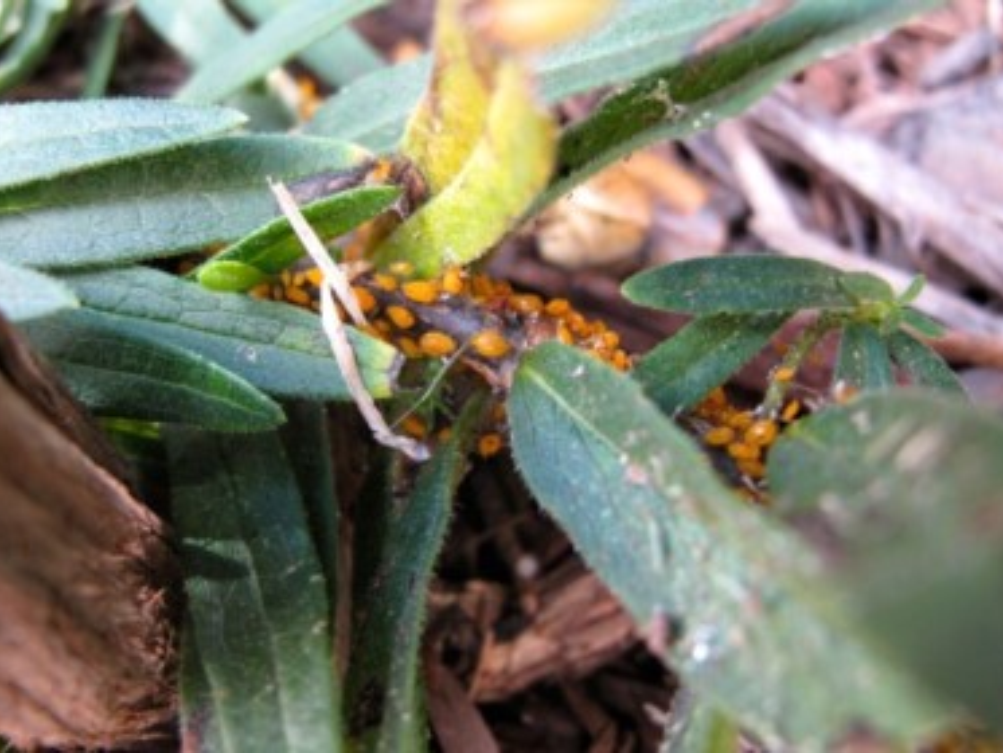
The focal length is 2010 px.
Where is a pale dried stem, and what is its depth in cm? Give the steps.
Location: (340, 329)
Endpoints: (275, 181), (415, 461)
Apparent size = √((415 - 275)² + (461 - 181)²) = 313 px
Physical size ≈ 2.1 cm
Distance = focal length × physical size / apparent size = 2010 × 2.1 / 313 = 13.5 cm
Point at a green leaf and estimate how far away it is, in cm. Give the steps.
Location: (235, 332)
Endpoints: (63, 278), (391, 383)
Apparent size = √((391 - 63)² + (383 - 278)²) = 344 px
Physical size ≈ 2.4 cm
Distance = focal length × physical size / apparent size = 2010 × 2.4 / 344 = 14.0 cm
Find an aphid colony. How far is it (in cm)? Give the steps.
Location: (498, 345)
Endpoints: (251, 291), (778, 431)
Apparent size = √((778 - 251)² + (431 - 291)²) = 545 px
Physical size ≈ 3.9 cm
Distance = focal length × physical size / apparent size = 2010 × 3.9 / 545 = 14.4 cm
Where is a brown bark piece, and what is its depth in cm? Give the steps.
Location: (557, 638)
Endpoints: (471, 692), (617, 601)
Apparent size = √((617 - 471)² + (692 - 601)²) = 172 px
Physical size ≈ 1.4 cm
Distance = focal length × physical size / apparent size = 2010 × 1.4 / 172 = 16.4 cm
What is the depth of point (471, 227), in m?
0.138
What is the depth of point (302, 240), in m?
0.138
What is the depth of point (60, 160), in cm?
13.8
